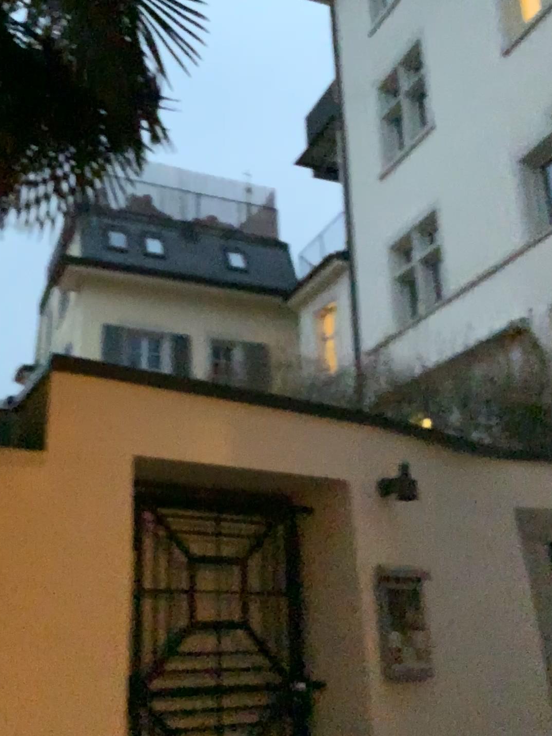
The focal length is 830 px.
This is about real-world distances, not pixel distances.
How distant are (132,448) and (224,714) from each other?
1.51 m

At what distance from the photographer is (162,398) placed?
409cm

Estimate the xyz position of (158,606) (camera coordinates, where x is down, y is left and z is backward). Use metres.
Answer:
(1.22, 0.60, -4.24)

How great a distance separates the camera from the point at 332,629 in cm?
463

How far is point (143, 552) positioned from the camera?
426cm

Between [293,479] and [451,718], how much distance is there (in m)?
1.53

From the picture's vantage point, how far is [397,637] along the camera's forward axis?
4510 millimetres

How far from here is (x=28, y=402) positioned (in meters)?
3.73

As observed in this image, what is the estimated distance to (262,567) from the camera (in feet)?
15.3

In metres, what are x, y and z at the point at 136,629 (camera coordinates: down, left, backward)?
(1.30, 0.70, -4.11)

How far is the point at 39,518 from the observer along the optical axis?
352cm

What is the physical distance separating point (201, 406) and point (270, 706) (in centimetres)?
168

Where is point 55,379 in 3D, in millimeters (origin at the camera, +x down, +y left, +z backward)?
(53, 1030, -3825)

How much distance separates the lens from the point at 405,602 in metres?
4.58

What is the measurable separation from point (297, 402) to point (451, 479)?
42.0 inches

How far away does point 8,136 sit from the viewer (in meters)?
3.18
